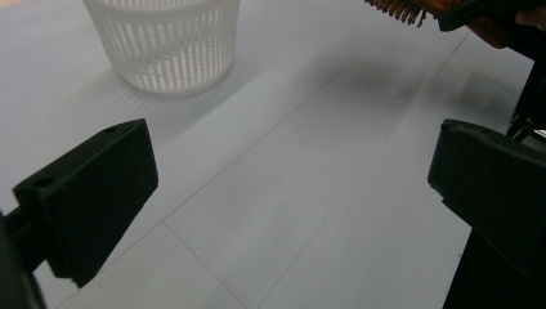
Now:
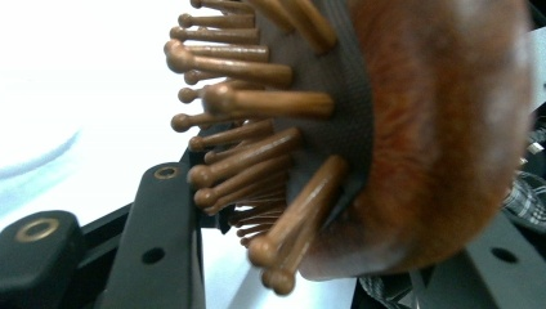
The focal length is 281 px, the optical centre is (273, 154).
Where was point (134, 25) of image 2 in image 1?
out of view
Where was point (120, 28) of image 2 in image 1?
out of view
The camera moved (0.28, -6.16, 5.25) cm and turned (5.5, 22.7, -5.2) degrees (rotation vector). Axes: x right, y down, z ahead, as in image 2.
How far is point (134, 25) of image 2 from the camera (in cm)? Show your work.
Same point in image 1: out of view, so can't triangulate
Depth by eye ~ 34.7 cm
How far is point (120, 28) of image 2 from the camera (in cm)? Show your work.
Same point in image 1: out of view, so can't triangulate
Depth by eye ~ 32.8 cm
